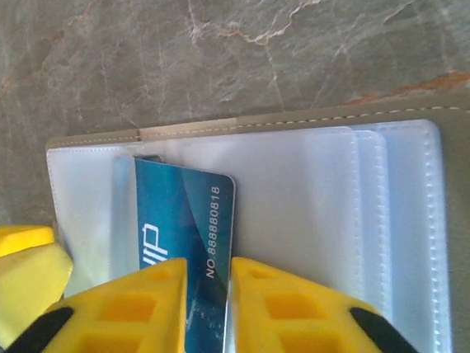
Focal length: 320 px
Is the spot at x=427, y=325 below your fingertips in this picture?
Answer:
yes
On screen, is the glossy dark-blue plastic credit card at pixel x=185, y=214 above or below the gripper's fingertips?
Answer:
above
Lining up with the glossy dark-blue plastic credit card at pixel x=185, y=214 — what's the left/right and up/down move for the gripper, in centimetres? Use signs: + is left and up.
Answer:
(+0.8, +1.2)
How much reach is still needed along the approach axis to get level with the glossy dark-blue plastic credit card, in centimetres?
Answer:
1.3
